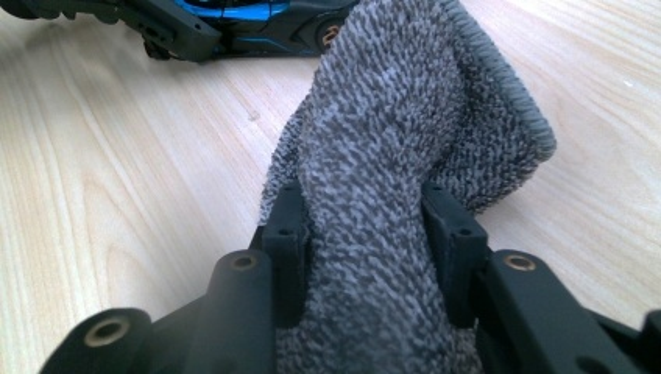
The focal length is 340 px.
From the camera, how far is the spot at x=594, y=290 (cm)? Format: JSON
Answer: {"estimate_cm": 10.6}
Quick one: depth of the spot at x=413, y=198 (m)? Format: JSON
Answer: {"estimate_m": 0.081}
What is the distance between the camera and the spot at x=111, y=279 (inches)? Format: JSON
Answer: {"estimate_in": 5.1}
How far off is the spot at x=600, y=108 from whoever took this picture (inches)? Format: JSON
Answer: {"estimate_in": 5.4}
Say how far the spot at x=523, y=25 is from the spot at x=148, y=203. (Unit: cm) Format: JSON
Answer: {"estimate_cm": 19.3}
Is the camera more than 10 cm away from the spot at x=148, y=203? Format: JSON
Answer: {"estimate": true}
